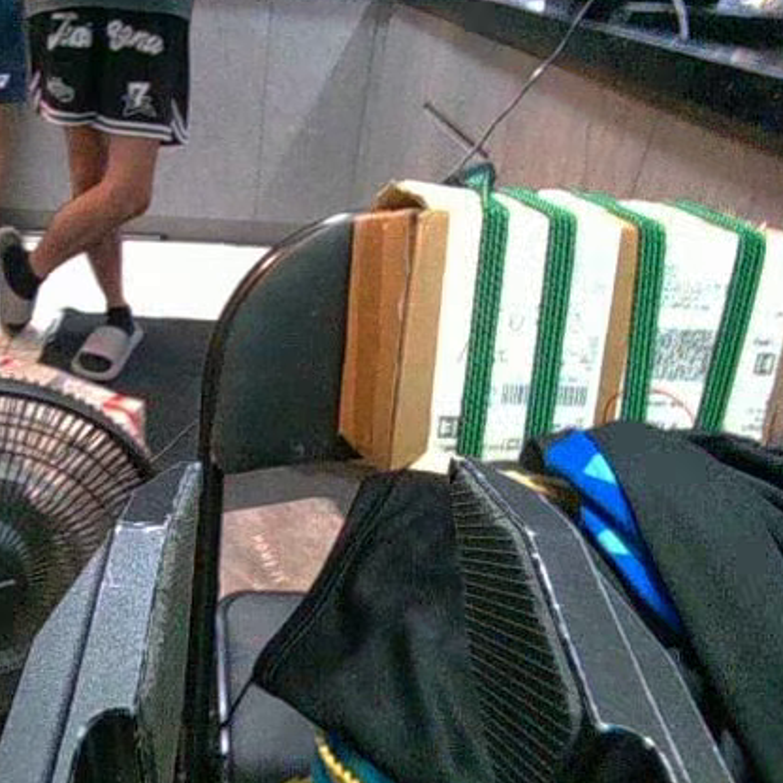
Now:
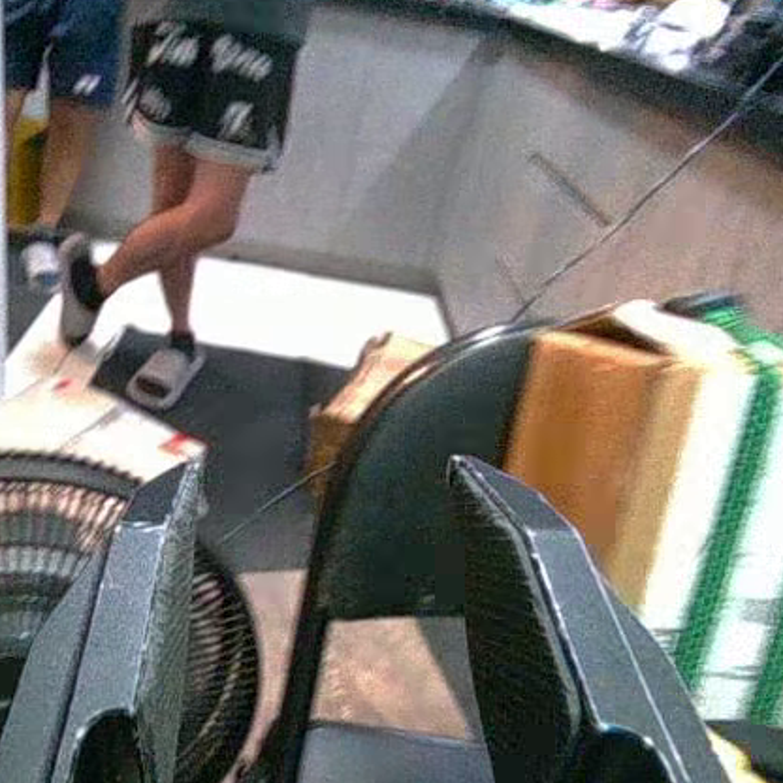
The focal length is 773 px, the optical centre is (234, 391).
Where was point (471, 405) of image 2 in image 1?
[314, 281]
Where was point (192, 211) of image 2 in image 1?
[109, 189]
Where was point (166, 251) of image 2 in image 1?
[90, 229]
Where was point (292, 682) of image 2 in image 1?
[199, 535]
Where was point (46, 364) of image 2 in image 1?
out of view
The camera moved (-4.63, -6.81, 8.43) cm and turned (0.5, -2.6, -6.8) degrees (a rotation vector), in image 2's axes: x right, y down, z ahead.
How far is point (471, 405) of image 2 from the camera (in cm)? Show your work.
Match in image 1: (314, 281)
Lens distortion: small
Corrected for the turn = (314, 281) rotated by (-0.5, 2.6, 6.8) degrees = (362, 300)
Parallax in x = 362 − 471 = -109 px
Pixels from centre = 362 − 234 = 128 px
Depth = (focal length × move right − pixels from centre × move ahead) ÷ parallax = (773 × (-4.63) − 128 × 8.43) ÷ (-109) = (-3578.99 − 1079.04) ÷ (-109) = -4658.03 ÷ (-109) = 42.7 cm
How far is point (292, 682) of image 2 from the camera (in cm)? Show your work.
Match in image 1: (199, 535)
Lens distortion: small
Corrected for the turn = (199, 535) rotated by (-0.5, 2.6, 6.8) degrees = (217, 539)
Parallax in y = 539 − 682 = -143 px
Pixels from centre = 539 − 391 = 148 px
Depth = (focal length × move down − pixels from centre × move ahead) ÷ parallax = (773 × (-6.81) − 148 × 8.43) ÷ (-143) = (-5264.13 − 1247.64) ÷ (-143) = -6511.77 ÷ (-143) = 45.5 cm
